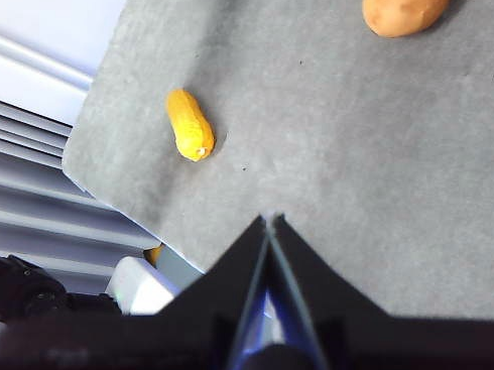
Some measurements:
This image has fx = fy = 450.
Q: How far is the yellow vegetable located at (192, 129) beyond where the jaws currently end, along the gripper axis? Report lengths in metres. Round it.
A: 0.40
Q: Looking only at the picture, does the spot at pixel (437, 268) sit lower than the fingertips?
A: yes
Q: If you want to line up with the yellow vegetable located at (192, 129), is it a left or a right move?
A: left
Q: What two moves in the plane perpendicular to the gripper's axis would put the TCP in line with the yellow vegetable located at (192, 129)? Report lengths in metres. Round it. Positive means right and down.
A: [-0.10, 0.12]
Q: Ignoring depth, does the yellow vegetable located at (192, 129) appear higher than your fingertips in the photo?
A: yes
